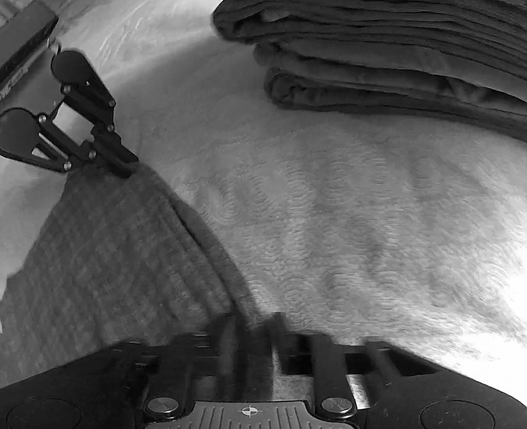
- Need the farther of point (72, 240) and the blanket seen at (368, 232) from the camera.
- point (72, 240)
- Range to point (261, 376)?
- 5.0 in
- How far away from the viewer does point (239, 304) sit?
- 6.4 in
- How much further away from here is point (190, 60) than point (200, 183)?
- 3.3 in
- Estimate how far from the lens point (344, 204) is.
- 6.6 in
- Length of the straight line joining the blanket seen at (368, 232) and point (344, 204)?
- 0.9 in
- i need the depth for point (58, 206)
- 11.2 in
